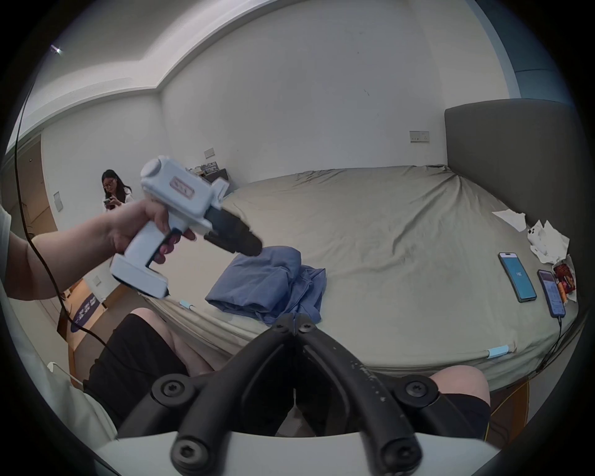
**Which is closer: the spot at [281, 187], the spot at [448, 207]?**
Of the spot at [448, 207] and the spot at [281, 187], the one nearer the lens is the spot at [448, 207].

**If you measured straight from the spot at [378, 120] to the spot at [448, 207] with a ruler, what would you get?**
The spot at [378, 120] and the spot at [448, 207] sit about 1.021 m from each other.

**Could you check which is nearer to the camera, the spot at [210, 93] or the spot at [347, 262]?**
Between the spot at [210, 93] and the spot at [347, 262], the one closer to the camera is the spot at [347, 262].

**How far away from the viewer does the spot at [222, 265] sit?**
The depth of the spot at [222, 265] is 0.521 m.

